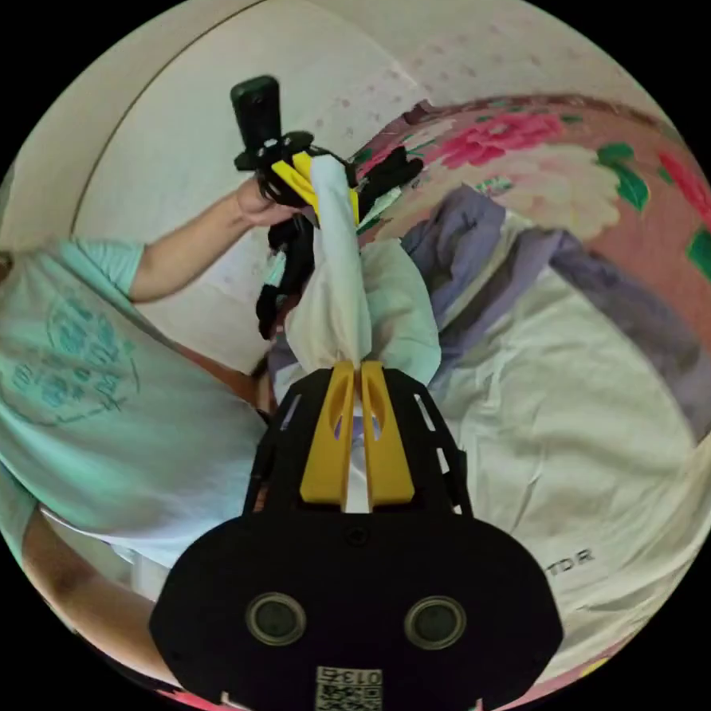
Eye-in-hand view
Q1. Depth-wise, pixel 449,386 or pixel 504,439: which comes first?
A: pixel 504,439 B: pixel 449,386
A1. A

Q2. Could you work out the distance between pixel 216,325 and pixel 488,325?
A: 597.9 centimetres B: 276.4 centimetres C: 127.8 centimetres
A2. B

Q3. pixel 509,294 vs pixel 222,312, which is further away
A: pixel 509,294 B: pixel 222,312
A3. B

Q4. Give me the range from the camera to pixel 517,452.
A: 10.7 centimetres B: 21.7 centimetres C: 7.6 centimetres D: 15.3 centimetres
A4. D

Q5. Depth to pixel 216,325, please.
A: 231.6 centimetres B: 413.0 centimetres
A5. A

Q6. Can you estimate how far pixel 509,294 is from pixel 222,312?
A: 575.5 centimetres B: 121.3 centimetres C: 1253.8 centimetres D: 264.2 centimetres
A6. D

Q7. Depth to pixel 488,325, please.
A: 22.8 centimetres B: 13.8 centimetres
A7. A

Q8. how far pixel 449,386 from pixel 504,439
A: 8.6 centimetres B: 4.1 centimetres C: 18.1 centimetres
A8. A

